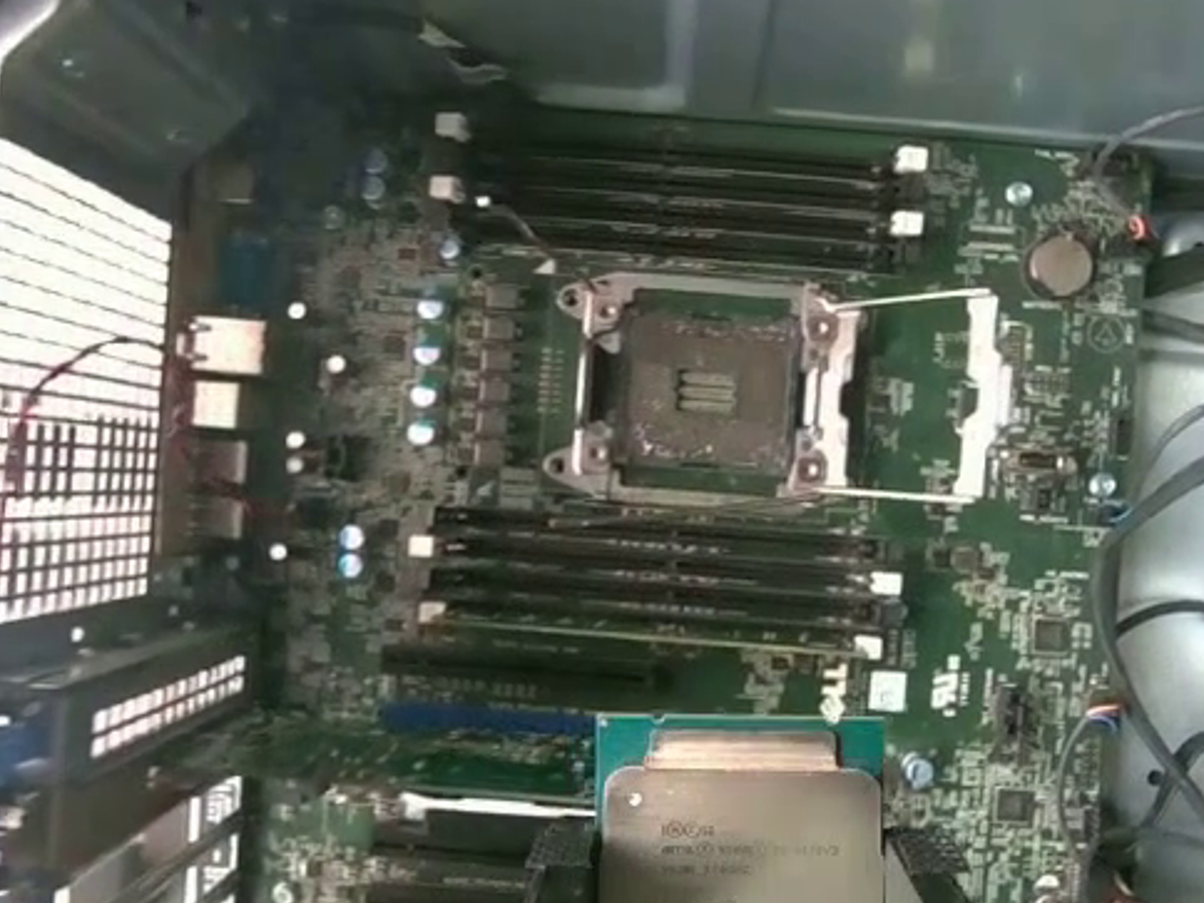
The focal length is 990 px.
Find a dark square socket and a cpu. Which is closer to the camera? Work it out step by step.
Dark square socket: at (697, 391), depth ≈ 32.8 cm
Cpu: at (735, 889), depth ≈ 14.7 cm
Comparison: 14.7 < 32.8
Closer: cpu
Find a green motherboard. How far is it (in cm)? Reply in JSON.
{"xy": [1008, 655], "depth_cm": 33.2}
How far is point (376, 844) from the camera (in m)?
0.329
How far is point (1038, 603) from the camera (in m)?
0.331
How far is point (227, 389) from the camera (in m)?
0.303
